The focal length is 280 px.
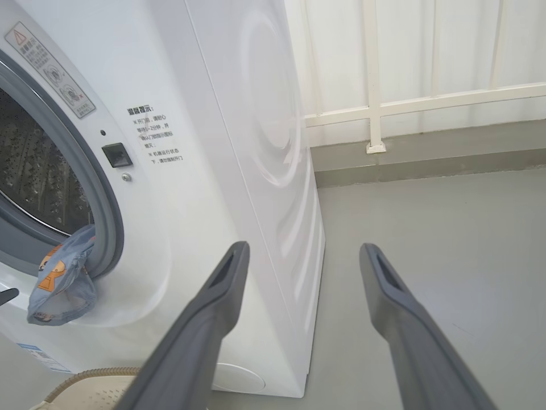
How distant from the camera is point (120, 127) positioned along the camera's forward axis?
222 mm

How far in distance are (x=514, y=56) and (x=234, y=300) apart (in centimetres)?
111.1

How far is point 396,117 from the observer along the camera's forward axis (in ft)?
3.320

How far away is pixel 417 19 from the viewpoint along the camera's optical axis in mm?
784

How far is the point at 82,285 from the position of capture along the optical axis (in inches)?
14.90

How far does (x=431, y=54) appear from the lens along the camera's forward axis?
2.685 ft

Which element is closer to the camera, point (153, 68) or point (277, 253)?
point (153, 68)

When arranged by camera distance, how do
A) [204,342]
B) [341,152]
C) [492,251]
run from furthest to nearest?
[341,152] > [492,251] > [204,342]

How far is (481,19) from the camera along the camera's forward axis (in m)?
0.738

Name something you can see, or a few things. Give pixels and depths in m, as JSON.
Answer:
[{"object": "white railing", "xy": [446, 100], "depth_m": 0.853}]

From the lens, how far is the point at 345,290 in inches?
24.47

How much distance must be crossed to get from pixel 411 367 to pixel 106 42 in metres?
0.236

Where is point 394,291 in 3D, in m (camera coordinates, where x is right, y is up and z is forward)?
(0.035, -0.025, 0.078)

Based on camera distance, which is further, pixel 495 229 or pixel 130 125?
pixel 495 229

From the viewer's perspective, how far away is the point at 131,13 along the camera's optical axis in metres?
0.174

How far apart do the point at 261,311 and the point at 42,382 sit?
0.626 m

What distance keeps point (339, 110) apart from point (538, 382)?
2.792 ft

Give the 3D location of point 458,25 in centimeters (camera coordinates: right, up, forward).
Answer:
(54.0, 52.5, 76.1)
